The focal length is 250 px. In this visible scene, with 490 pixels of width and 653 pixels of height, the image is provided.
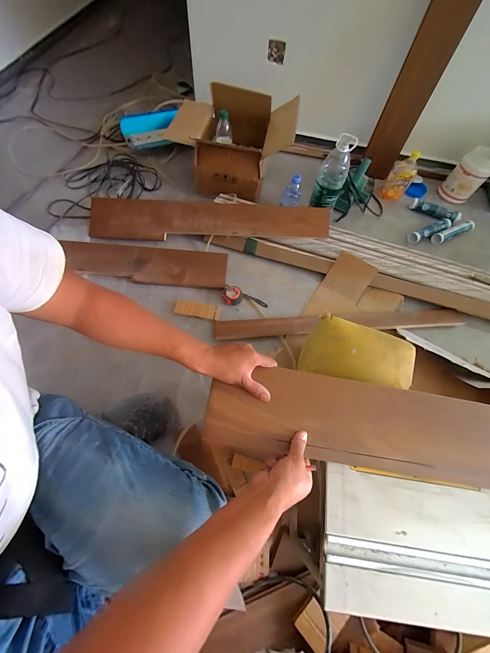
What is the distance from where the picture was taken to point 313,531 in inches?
19.99

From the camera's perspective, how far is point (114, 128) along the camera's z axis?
116.2 cm

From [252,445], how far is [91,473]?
252 mm

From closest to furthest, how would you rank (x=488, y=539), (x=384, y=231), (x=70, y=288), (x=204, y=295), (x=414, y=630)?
(x=70, y=288)
(x=488, y=539)
(x=414, y=630)
(x=204, y=295)
(x=384, y=231)

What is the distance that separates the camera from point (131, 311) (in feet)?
1.368

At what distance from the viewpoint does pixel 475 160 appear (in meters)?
0.962

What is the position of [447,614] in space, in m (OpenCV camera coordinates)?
(0.305, 0.433, 0.378)

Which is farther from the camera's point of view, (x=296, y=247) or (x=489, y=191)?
(x=489, y=191)

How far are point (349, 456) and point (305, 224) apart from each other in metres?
0.766

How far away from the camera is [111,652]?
0.697 feet

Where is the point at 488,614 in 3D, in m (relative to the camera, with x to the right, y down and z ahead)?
(0.370, 0.438, 0.381)

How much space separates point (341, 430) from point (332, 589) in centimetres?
22.7

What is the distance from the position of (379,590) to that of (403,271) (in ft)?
2.845

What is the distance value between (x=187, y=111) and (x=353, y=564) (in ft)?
4.934

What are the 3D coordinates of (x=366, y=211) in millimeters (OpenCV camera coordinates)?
(526, -498, 1079)

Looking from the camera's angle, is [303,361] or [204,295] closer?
[303,361]

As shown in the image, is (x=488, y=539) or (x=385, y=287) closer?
(x=488, y=539)

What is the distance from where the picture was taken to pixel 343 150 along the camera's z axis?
81.3 centimetres

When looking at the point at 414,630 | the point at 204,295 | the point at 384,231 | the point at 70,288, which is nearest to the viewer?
the point at 70,288

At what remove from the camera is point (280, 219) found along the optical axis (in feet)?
3.024

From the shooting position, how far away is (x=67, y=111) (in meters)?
1.219

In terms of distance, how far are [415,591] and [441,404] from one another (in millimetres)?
301

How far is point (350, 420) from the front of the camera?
0.470 metres
